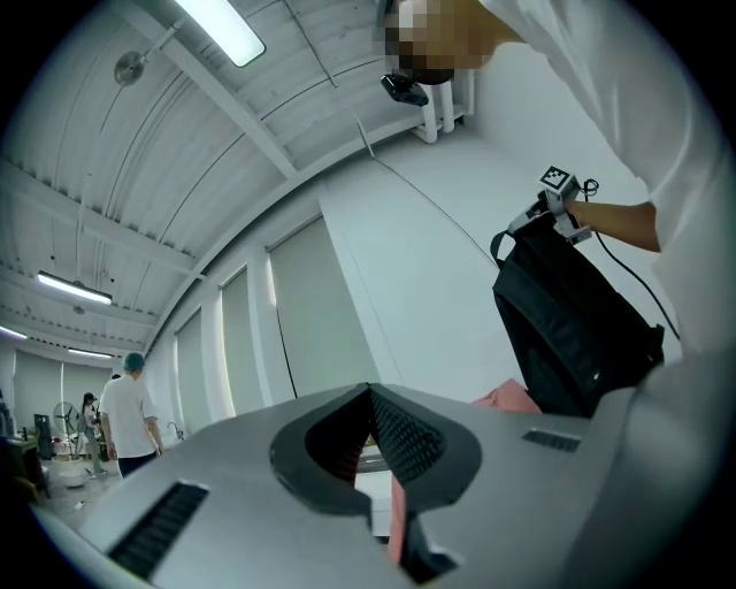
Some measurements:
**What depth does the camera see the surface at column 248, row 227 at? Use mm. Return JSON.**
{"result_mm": 1645}

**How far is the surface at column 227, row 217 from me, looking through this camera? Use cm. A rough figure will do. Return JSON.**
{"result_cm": 149}

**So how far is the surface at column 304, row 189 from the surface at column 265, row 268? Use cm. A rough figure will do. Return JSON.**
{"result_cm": 87}

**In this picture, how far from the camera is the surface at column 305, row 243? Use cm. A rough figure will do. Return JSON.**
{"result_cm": 156}

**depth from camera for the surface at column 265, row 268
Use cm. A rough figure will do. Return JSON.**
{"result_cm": 156}

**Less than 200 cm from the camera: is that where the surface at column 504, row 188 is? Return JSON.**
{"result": true}

